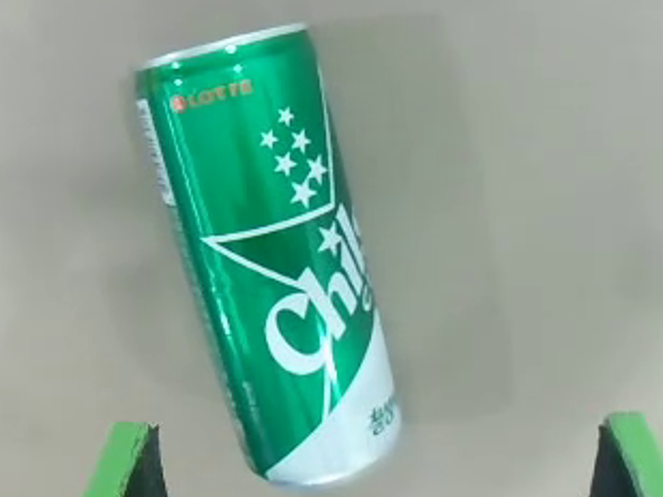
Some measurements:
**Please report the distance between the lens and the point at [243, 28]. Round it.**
roughly 23cm

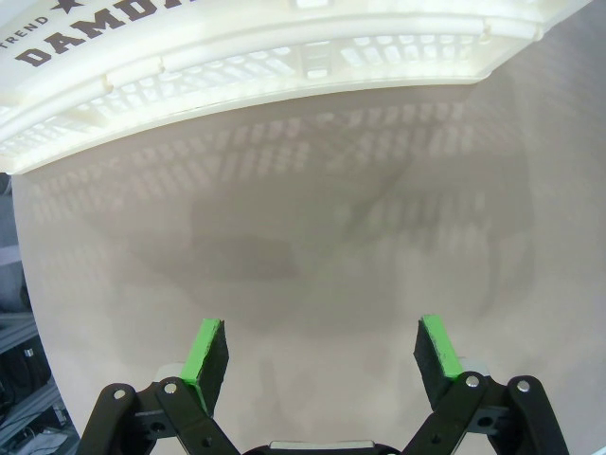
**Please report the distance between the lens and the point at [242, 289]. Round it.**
roughly 22cm

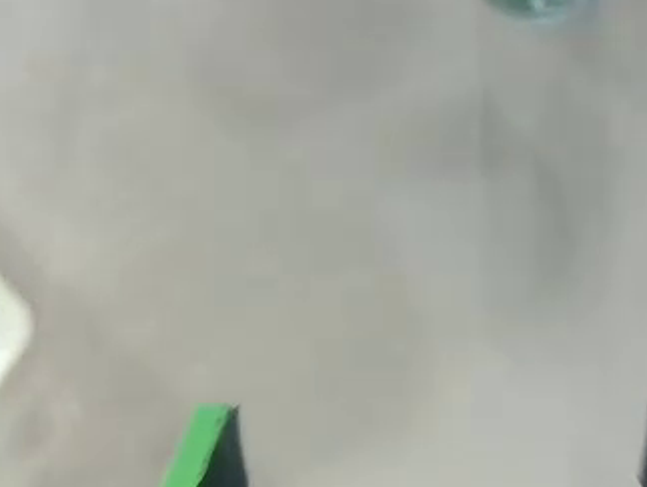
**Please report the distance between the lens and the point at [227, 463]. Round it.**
roughly 13cm

